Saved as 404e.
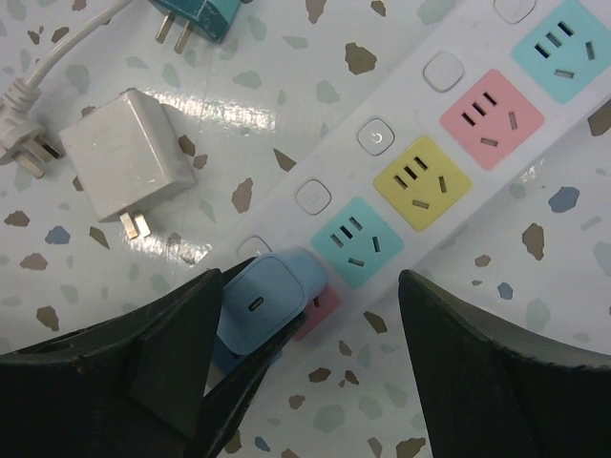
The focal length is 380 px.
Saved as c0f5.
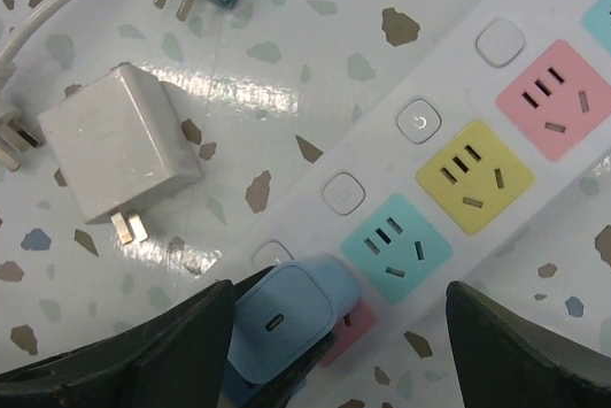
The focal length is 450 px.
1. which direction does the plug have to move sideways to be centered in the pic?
Right
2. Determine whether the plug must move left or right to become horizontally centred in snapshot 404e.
Right
